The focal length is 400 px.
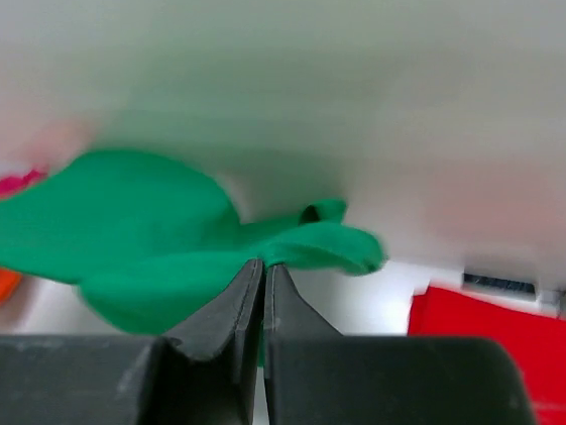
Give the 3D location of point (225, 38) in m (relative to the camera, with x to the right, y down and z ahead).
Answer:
(-0.069, -0.208, 0.480)

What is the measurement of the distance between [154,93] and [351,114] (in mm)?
283

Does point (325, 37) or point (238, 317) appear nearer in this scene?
point (238, 317)

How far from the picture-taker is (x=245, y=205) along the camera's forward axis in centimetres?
70.1

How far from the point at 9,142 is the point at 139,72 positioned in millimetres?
411

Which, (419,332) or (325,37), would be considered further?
(419,332)

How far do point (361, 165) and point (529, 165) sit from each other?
20.8 centimetres

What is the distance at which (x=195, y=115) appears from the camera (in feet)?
1.90

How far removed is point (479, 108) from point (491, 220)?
190 mm

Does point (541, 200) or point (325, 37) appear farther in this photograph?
point (541, 200)

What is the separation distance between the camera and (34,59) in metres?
0.59

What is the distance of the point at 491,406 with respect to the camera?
0.03 meters

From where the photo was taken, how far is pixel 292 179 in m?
0.62

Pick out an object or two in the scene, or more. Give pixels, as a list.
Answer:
- red t-shirt [505,342]
- green t-shirt [131,224]

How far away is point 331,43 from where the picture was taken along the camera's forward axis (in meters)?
0.45

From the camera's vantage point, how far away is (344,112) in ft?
1.67

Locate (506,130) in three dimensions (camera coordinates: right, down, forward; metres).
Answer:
(0.263, -0.096, 0.465)

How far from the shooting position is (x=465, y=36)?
1.333 feet
